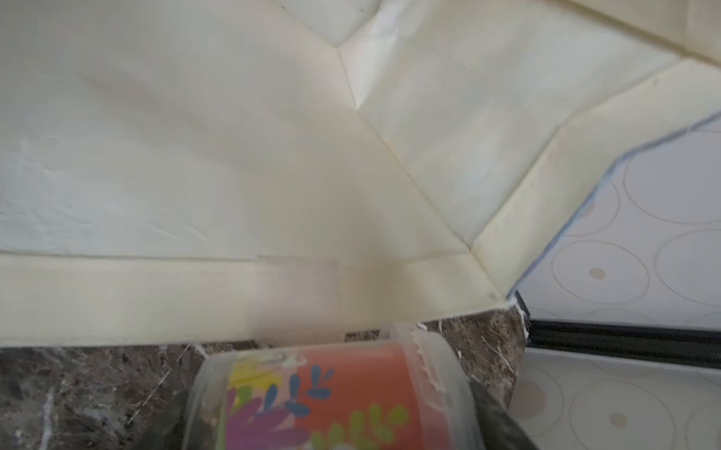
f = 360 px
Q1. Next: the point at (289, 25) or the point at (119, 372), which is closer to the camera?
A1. point at (119, 372)

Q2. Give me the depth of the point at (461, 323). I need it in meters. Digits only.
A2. 0.437

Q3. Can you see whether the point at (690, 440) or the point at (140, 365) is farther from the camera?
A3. point at (690, 440)

